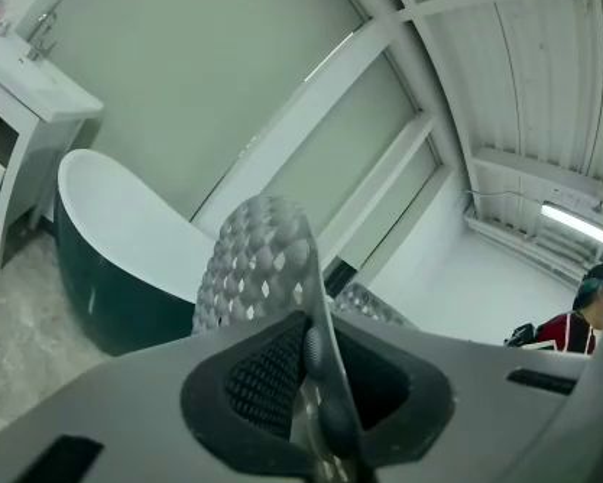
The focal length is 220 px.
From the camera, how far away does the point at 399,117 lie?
1710 mm

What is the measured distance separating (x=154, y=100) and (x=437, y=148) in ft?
8.842

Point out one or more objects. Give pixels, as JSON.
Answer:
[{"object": "mat", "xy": [262, 263]}]

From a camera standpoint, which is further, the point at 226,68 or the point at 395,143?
the point at 395,143

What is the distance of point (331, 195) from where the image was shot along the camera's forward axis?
1.795m

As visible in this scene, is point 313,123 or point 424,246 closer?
point 313,123

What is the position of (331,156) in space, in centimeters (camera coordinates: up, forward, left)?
(66.0, 160.8, -24.0)

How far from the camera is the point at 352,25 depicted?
111.6 centimetres

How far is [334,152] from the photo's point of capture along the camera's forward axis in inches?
63.03

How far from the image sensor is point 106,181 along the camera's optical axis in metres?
0.786

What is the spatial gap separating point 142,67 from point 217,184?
0.837m

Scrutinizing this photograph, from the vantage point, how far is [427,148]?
2098 millimetres

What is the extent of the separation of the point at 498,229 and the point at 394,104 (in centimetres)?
236.0

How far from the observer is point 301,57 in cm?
112.4

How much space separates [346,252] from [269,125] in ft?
4.924

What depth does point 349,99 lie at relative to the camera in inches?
55.73

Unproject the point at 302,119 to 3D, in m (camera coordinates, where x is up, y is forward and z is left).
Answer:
(0.760, 1.220, -0.007)

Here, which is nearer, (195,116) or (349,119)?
(195,116)
